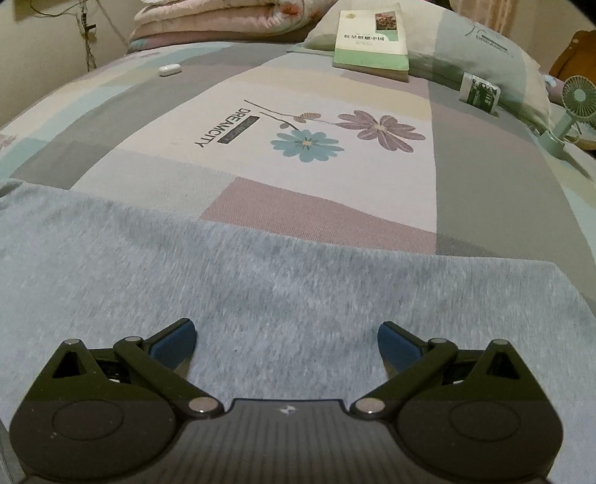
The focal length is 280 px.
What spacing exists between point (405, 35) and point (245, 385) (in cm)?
73.2

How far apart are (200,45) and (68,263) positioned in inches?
36.91

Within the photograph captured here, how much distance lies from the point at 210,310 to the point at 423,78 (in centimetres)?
68.3

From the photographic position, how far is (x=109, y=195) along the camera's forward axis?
21.8 centimetres

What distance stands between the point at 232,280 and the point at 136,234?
0.086m

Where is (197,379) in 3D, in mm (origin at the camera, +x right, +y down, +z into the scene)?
(-49, 66, 119)

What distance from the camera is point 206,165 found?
0.249m

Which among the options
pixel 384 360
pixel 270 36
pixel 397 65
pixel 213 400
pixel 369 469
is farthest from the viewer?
pixel 270 36

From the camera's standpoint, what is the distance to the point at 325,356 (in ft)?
0.428

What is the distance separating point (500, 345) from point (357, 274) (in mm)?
96

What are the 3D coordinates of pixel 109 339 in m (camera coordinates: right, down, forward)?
(-0.108, 0.055, 0.128)

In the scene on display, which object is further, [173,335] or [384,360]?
[384,360]

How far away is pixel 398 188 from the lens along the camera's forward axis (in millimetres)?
238

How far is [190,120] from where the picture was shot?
31.4 cm

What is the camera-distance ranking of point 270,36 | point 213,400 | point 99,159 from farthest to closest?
point 270,36, point 99,159, point 213,400

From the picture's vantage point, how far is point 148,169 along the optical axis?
244mm

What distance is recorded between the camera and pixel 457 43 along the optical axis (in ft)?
1.530

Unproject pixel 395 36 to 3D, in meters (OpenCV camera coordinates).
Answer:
(0.226, -0.478, 0.496)

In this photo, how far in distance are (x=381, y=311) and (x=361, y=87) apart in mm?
423

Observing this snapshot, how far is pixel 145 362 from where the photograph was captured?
6.9cm

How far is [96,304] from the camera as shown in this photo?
142mm

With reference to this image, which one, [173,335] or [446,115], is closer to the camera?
[173,335]
